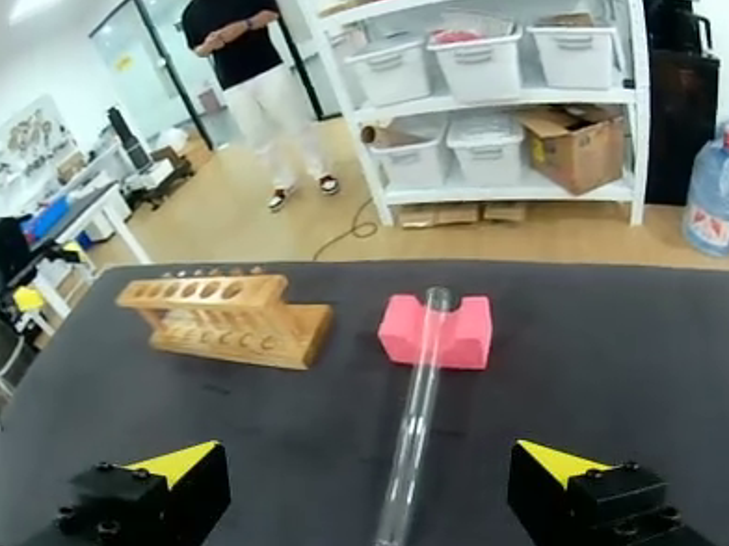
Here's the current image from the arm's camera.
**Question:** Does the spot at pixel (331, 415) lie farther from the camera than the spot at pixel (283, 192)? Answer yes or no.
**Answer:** no

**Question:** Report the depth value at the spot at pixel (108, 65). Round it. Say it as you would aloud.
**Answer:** three hundred seventy-seven centimetres

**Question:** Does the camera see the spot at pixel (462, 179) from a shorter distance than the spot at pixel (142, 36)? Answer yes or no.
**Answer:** yes

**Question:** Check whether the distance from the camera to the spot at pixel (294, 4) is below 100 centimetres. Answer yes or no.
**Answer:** no

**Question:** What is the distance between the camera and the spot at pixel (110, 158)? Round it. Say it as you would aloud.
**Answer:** three hundred sixty-two centimetres

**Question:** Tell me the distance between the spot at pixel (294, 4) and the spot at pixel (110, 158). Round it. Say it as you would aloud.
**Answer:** two hundred fifty-seven centimetres

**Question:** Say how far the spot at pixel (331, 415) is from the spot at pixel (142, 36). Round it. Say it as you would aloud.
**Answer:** five hundred one centimetres

